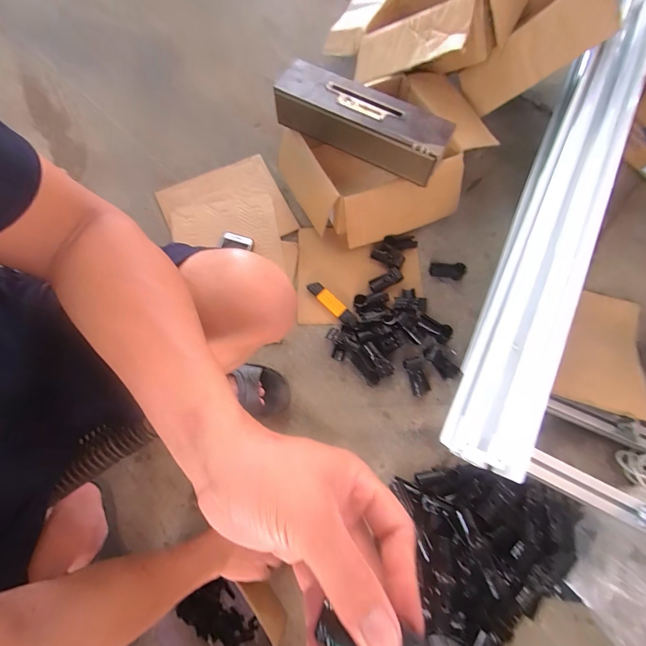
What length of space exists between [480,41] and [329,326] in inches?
32.07

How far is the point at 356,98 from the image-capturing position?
26.01 inches

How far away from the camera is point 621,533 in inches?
21.88

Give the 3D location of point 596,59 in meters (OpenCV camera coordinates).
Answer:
(0.650, -0.626, 0.753)

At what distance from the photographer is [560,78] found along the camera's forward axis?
0.981 m

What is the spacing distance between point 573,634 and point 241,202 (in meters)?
1.149

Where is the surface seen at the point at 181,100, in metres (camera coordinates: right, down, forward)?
(-0.467, -0.735, 1.045)

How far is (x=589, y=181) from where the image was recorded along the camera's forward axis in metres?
0.658

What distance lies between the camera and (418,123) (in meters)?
0.653

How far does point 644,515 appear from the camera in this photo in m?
0.499

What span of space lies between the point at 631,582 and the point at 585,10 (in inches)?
45.61

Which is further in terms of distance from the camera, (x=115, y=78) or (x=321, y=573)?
(x=115, y=78)

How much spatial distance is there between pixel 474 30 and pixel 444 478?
3.390 feet

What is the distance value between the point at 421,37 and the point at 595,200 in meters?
0.575

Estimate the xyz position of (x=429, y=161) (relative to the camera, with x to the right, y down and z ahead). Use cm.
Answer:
(21.4, -32.5, 63.7)

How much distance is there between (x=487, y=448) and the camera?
1.552ft

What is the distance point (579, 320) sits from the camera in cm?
69.7

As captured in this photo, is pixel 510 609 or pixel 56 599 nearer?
pixel 56 599

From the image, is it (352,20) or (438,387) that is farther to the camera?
(352,20)

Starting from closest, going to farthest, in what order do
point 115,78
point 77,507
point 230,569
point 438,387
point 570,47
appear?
point 230,569 → point 77,507 → point 438,387 → point 570,47 → point 115,78

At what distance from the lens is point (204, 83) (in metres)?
1.069

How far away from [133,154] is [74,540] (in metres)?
0.943

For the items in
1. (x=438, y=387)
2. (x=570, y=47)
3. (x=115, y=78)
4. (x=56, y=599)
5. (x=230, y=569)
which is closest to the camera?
(x=56, y=599)
